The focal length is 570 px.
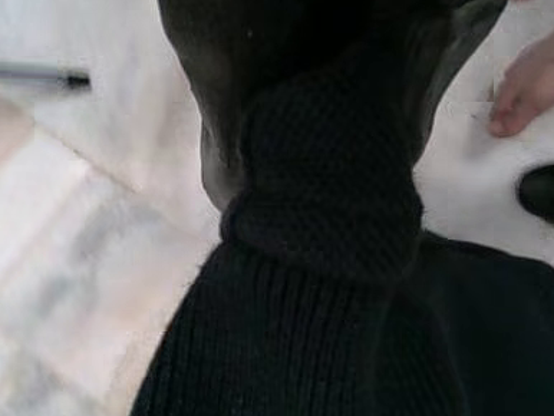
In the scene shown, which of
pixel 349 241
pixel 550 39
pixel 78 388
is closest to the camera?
pixel 349 241

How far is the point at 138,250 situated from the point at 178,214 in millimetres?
75

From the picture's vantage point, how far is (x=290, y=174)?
6.2 cm

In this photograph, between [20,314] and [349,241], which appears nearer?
[349,241]

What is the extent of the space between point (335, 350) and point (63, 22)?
861 millimetres

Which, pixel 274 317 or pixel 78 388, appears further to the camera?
pixel 78 388

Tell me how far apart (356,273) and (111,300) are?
760 millimetres

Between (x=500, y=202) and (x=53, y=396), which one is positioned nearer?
(x=500, y=202)

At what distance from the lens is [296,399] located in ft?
0.207

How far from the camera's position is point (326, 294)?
0.204 feet

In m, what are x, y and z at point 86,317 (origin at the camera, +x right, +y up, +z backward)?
(-0.263, -0.152, -0.780)

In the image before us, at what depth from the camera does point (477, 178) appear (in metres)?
0.679

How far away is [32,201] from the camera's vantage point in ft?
2.645

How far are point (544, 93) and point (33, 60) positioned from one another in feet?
2.198

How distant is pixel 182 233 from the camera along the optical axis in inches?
29.94

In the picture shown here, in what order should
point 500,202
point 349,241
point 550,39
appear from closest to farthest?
point 349,241
point 550,39
point 500,202

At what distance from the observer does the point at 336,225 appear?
0.060 m

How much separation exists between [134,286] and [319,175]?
743 millimetres

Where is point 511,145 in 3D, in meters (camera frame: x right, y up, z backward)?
(0.271, 0.072, -0.668)

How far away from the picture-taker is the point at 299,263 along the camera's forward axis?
6.2 cm

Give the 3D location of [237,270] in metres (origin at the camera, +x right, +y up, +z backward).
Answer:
(-0.005, -0.007, -0.066)

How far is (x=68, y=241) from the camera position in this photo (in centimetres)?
79.1
